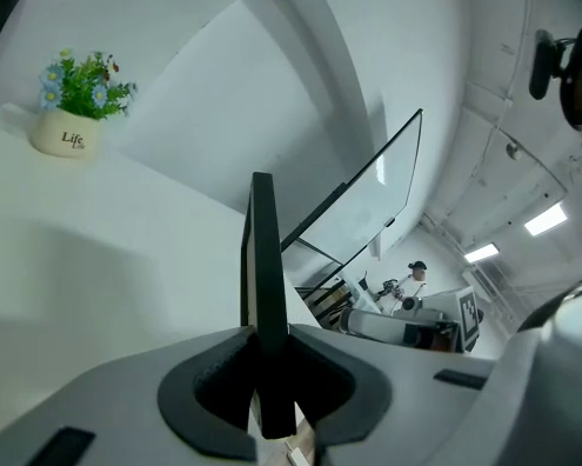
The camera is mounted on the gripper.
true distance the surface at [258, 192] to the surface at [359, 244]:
1590 mm
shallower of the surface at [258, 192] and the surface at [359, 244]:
The surface at [258, 192]
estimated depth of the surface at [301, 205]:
1177 mm
